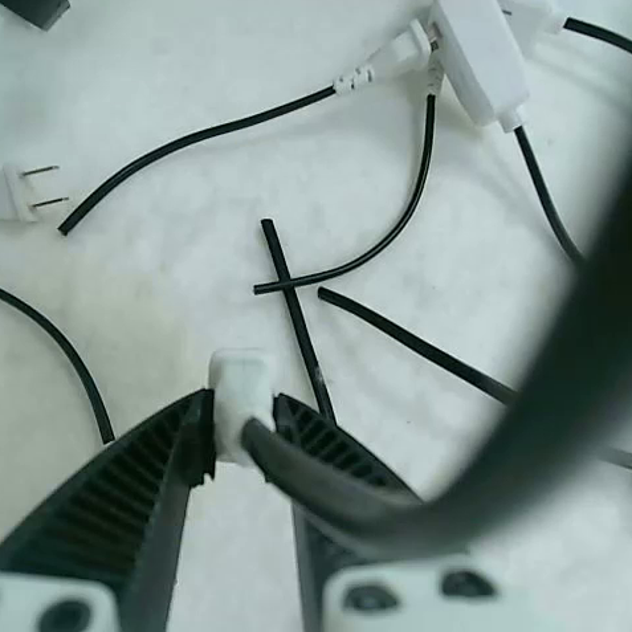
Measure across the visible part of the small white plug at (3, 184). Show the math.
Real size ~ 2.1 cm
Opposite edges: (2, 218), (4, 165)
Size in pixels = sqrt((4 - 2)**2 + (218 - 165)**2) = 53 px
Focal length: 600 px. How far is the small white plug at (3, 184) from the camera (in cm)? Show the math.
Depth = focal length * real size / size in pixels = 600 * 2.1 / 53 = 23.8 cm
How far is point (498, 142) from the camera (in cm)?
24.9
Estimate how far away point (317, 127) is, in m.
0.25
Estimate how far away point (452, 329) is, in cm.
22.2
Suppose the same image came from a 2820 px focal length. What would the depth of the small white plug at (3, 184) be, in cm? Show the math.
Depth = focal length * real size / size in pixels = 2820 * 2.1 / 53 = 111.7 cm
